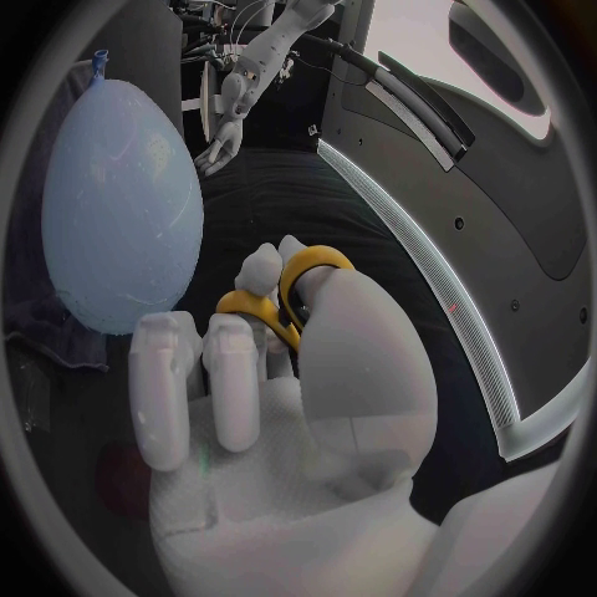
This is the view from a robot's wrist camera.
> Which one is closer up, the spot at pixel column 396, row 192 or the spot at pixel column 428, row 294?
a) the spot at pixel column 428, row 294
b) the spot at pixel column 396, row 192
a
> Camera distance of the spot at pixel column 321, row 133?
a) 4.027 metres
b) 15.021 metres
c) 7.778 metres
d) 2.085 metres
d
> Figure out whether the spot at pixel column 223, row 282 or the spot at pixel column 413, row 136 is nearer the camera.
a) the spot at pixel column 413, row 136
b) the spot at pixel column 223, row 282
b
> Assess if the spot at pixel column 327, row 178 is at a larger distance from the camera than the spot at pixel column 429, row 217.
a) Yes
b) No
a
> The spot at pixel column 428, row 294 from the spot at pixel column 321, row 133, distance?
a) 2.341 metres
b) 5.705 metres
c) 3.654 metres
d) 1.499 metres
a
